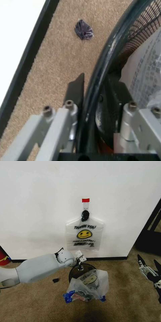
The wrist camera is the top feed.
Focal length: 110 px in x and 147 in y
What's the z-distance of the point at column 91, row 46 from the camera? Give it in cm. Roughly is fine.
Around 35 cm.

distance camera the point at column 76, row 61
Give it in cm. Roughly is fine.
About 36 cm.

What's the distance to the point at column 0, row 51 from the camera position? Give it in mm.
Looks like 251 mm.

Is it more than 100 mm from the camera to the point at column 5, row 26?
yes

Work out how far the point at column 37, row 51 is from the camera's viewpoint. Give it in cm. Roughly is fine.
Its depth is about 37 cm.

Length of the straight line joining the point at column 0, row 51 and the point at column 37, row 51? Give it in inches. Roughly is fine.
About 5 in apart.

